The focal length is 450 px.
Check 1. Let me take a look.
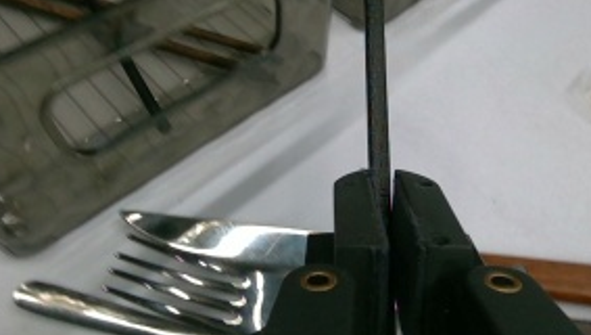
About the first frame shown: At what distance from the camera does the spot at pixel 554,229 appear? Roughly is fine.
approx. 7 in
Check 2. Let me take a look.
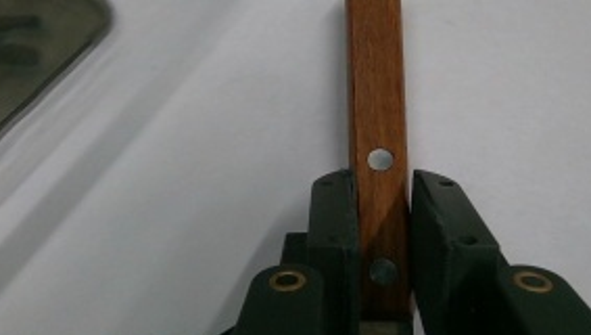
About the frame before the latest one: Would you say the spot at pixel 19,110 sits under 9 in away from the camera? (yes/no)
yes
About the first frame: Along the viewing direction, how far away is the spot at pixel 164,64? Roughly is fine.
approx. 9 in
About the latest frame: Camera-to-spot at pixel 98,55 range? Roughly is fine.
approx. 6 in
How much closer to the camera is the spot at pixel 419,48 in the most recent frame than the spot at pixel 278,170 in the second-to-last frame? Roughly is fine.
2 in
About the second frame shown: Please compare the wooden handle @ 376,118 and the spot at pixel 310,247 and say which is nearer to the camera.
the spot at pixel 310,247
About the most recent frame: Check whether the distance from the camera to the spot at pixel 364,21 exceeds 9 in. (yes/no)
no
